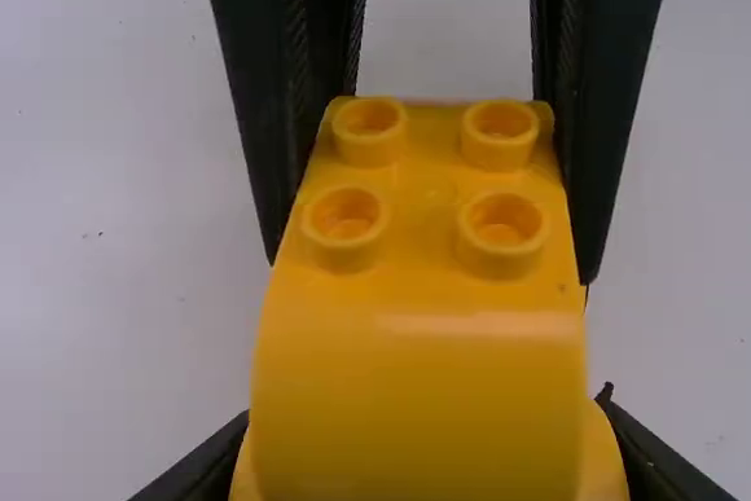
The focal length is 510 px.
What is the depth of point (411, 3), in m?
0.198
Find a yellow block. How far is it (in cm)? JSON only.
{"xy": [421, 387], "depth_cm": 5.0}
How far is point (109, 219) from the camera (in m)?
0.136
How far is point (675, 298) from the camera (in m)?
0.123
